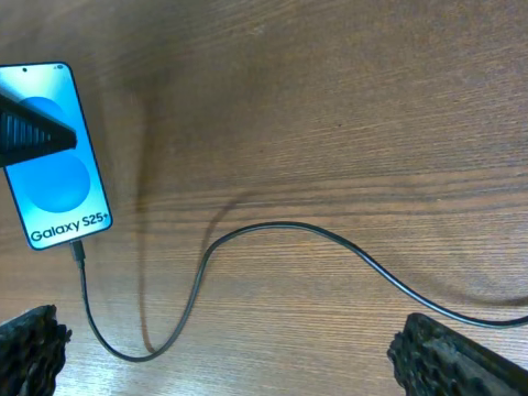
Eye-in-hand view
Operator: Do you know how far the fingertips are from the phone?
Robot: 27.1 centimeters.
